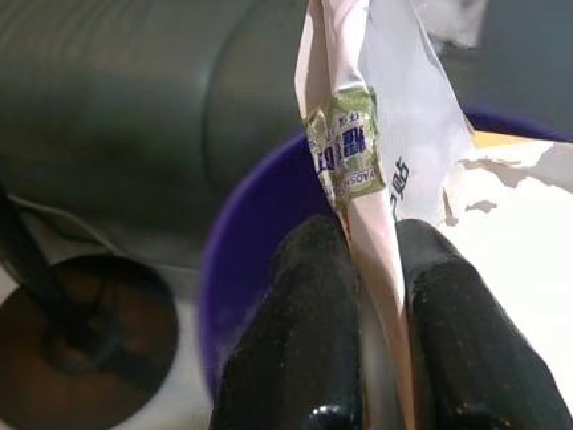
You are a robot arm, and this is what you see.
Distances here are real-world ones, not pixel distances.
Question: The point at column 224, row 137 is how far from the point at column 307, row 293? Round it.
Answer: 57 cm

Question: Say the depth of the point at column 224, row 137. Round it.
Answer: 62 cm

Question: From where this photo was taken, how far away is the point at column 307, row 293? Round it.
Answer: 7 cm

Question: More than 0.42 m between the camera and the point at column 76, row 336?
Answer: yep

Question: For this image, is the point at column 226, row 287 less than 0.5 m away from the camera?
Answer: yep

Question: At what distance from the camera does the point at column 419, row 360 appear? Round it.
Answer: 6 cm

